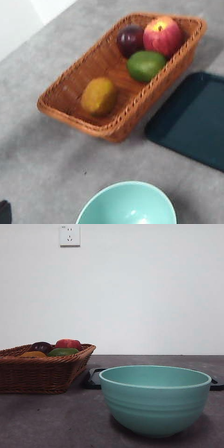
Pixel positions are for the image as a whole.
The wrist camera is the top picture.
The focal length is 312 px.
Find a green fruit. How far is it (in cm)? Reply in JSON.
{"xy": [145, 66], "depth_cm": 52.4}
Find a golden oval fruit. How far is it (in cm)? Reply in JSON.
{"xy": [99, 94], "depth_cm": 51.3}
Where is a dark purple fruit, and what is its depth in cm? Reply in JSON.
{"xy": [130, 39], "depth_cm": 57.9}
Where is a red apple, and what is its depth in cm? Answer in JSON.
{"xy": [161, 35], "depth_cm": 53.5}
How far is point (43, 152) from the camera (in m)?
0.551
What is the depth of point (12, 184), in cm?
52.4
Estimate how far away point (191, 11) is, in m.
0.691
